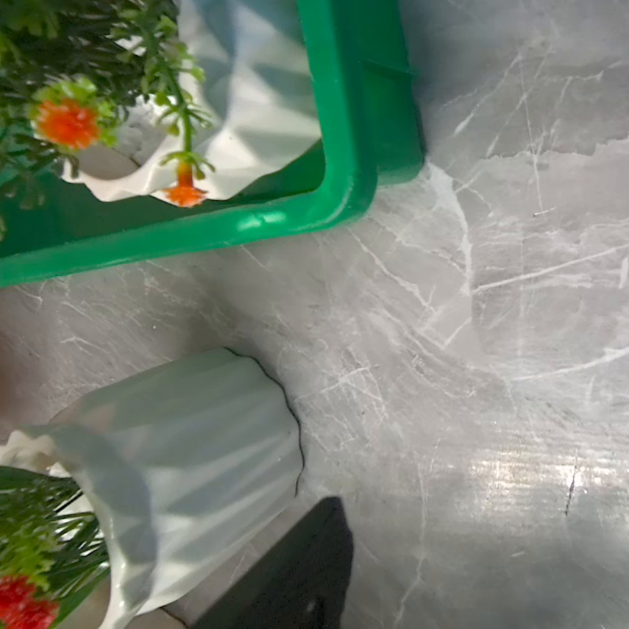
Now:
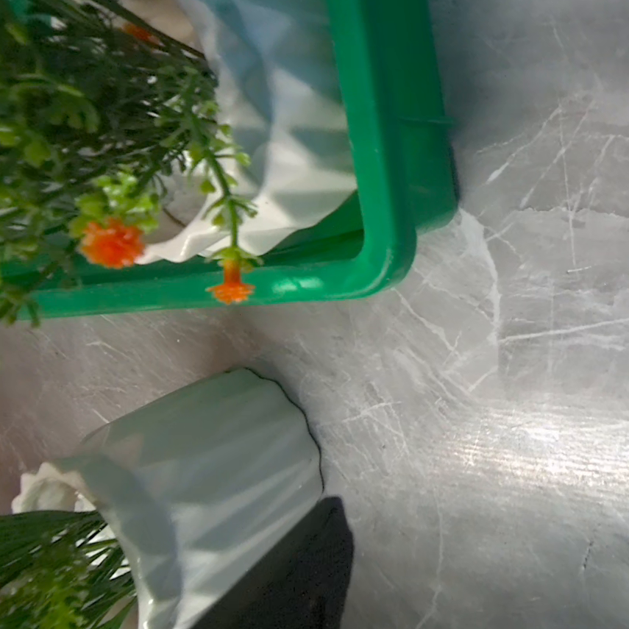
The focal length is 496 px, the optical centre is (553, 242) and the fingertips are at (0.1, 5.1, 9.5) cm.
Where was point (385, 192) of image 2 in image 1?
[345, 120]
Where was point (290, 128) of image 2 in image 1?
[253, 64]
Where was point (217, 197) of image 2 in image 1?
[171, 107]
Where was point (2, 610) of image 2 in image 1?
out of view
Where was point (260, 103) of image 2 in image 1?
[222, 35]
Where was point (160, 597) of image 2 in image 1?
[133, 561]
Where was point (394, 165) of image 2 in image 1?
[355, 97]
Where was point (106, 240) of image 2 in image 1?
[59, 117]
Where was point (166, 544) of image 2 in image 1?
[140, 507]
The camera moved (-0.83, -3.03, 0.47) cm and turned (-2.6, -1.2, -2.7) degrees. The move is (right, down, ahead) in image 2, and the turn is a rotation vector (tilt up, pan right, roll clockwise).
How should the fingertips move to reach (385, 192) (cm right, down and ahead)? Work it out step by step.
Match in image 1: (345, 120)
Lens distortion: small
With the camera's turn undone = (345, 120) rotated by (2.6, 1.2, 2.7) degrees = (361, 87)
Disparity in y = 87 − 192 = -105 px
Pixels from centre = 87 − 242 = -155 px
Depth = (focal length × move down − pixels from centre × move ahead) / disparity = (496 × (-3.03) − (-155) × 0.47) / (-105) = (-1502.88 − (-72.85)) / (-105) = -1430.03 / (-105) = 13.6 cm
Right of the camera = (x − centre x) × depth / focal length = (385 − 553) × 13.6 / 496 = -4.6 cm
Down from the camera = (y − centre y) × depth / focal length = (192 − 242) × 13.6 / 496 = -1.4 cm
From the fingertips = (right, down, depth) − fingertips = (-4.6, -1.4, 13.6) − (0.1, 5.1, 9.5) = (-4.7, -6.5, 4.1) cm
If I closed now, would that point be between the fingertips? no
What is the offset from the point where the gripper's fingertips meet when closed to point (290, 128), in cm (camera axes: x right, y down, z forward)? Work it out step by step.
Match in image 1: (253, 64)
Lens distortion: small
With the camera's turn undone = (253, 64) rotated by (2.6, 1.2, 2.7) degrees = (271, 27)
Disparity in y = 27 − 128 = -101 px
Pixels from centre = 27 − 242 = -215 px
Depth = (focal length × move down − pixels from centre × move ahead) / disparity = (496 × (-3.03) − (-215) × 0.47) / (-101) = (-1502.88 − (-101.05)) / (-101) = -1401.83 / (-101) = 13.9 cm
Right of the camera ≈ -7.4 cm
Down from the camera ≈ -3.0 cm
From the fingertips = (right, down, depth) − fingertips = (-7.4, -3.0, 13.9) − (0.1, 5.1, 9.5) = (-7.5, -8.1, 4.4) cm
If I closed now, would that point be between the fingertips? no
